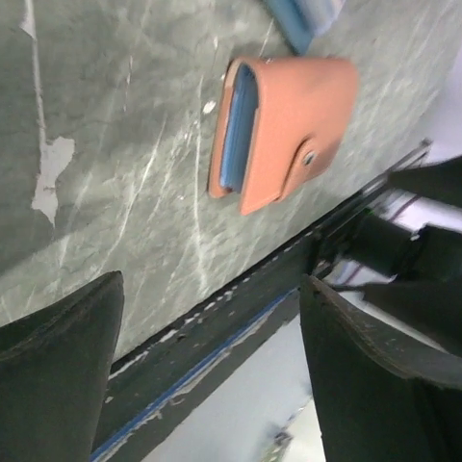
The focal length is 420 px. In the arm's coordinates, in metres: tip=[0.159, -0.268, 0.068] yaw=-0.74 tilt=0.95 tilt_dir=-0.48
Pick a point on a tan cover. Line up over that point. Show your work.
Tan cover: pixel (308, 86)
Going straight down, the gripper lands at: (104, 222)
Error right in the picture ~ 0.118 m
Error up in the picture ~ 0.032 m
Picture right, in the arm's axes = (cos(yaw), sin(yaw)) = (cos(-0.74), sin(-0.74)) = (0.738, -0.674)
Picture up, in the arm's axes = (-sin(yaw), cos(yaw)) = (0.674, 0.738)
Move = error right * picture right + error up * picture up = 0.118 * (0.738, -0.674) + 0.032 * (0.674, 0.738) = (0.109, -0.056) m
New position = tip + move = (0.159, -0.268) + (0.109, -0.056) = (0.268, -0.324) m
Distance to move = sqrt(0.109**2 + (-0.056)**2) = 0.123 m
Lined up before the move (within 0.02 m)? 0.123 >= 0.02, so no
